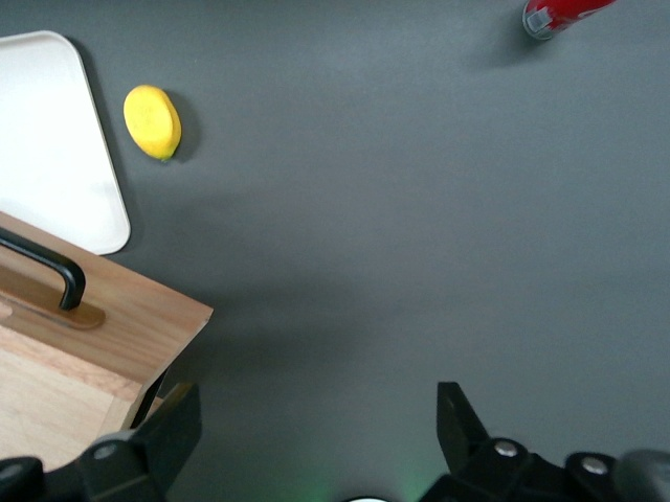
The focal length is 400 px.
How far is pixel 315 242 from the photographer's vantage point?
1.782ft

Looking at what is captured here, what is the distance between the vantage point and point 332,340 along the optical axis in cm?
57.7

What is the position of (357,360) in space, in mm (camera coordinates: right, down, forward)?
(26, 158, 586)

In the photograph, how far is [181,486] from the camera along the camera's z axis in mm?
637

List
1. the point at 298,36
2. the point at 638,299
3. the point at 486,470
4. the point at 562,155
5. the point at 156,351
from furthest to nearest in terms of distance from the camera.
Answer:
the point at 638,299 → the point at 562,155 → the point at 298,36 → the point at 156,351 → the point at 486,470

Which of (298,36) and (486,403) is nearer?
(298,36)

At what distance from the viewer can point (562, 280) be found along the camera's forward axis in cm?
56.0

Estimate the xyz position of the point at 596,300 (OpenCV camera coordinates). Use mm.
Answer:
(364, 70, 568)

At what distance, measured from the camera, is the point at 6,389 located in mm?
337

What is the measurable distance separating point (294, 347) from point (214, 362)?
0.394 feet

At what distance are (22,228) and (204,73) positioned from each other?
278 mm

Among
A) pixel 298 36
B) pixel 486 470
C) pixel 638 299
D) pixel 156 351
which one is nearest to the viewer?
pixel 486 470

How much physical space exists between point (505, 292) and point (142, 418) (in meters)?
0.465

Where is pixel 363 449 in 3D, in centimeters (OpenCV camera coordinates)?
(3.7, 30.7, 62.2)

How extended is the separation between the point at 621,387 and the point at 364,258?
439 mm

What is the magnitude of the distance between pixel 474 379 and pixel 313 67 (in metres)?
0.486

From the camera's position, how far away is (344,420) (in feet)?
2.000

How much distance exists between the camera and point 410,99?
501 mm

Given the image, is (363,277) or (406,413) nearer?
(363,277)

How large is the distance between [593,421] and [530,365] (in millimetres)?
147

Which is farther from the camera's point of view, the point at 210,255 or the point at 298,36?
the point at 210,255

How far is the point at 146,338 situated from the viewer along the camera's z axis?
0.293 meters

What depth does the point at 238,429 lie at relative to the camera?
24.08 inches
